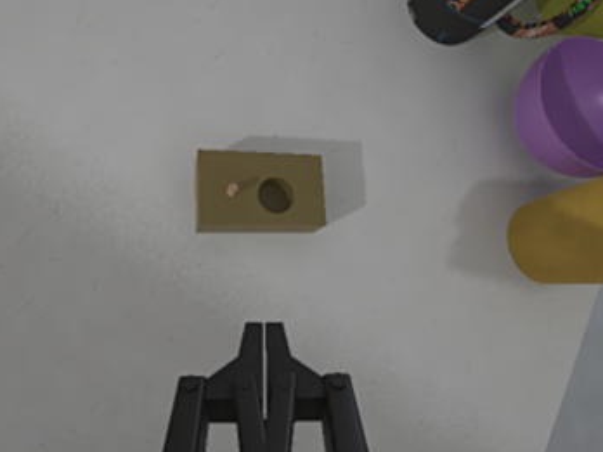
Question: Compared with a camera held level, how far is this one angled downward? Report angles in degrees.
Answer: 68 degrees

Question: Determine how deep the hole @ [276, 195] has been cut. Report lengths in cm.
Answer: 1.3cm

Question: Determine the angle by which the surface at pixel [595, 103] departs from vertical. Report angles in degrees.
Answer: 35 degrees

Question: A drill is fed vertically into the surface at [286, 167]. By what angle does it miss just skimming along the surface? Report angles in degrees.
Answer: 90 degrees

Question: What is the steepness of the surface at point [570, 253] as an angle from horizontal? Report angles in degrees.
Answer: 88 degrees

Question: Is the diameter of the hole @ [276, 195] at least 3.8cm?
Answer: no

